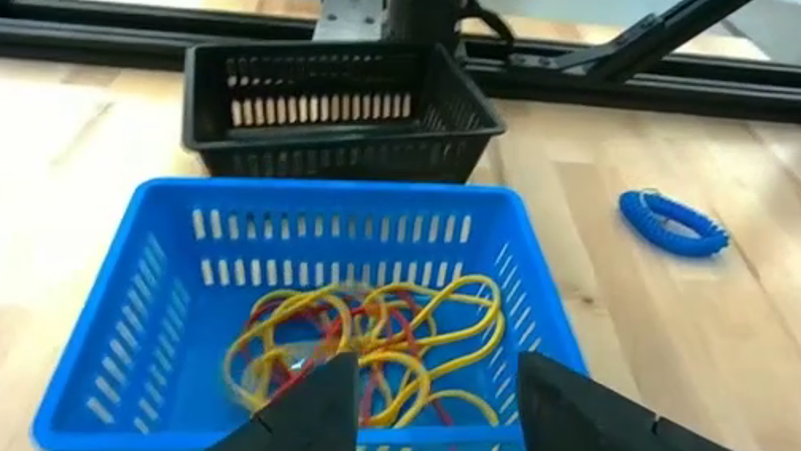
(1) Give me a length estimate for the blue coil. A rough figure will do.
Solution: about 2 inches
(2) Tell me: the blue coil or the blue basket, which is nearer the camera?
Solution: the blue basket
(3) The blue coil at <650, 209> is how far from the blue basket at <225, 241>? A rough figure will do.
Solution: about 10 inches
